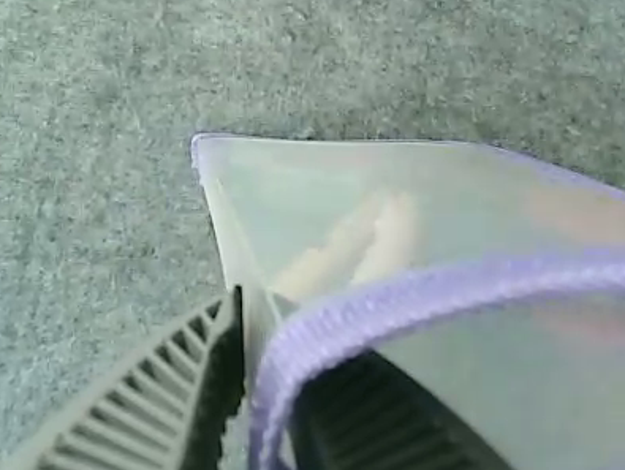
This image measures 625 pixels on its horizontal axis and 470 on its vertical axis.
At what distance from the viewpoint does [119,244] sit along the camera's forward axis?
0.814ft

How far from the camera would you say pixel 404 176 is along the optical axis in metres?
0.249

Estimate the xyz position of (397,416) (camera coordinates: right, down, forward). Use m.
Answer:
(0.012, 0.025, 0.102)

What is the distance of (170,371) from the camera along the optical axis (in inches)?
4.36

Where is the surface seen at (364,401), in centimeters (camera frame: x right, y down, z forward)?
(0.7, 2.4, 10.6)

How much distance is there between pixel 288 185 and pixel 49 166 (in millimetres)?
83

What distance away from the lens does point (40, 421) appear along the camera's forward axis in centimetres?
23.8

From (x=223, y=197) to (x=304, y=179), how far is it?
0.097ft

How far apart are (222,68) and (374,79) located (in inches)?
2.23

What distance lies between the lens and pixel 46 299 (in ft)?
0.794

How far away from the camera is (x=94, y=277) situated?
245 millimetres

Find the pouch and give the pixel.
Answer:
[480,271]

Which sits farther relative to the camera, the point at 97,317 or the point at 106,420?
the point at 97,317

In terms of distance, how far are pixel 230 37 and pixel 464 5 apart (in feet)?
0.297

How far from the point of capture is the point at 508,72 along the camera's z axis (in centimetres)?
27.6

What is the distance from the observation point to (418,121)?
27.0 cm

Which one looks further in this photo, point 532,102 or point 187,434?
point 532,102
